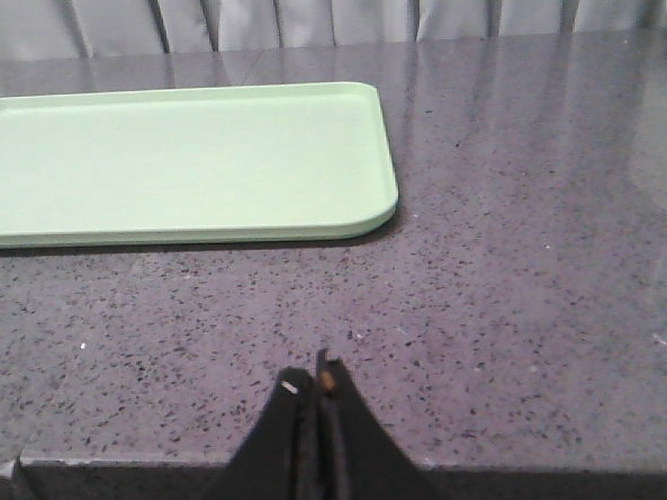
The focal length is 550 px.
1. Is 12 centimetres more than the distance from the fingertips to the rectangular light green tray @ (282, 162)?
no
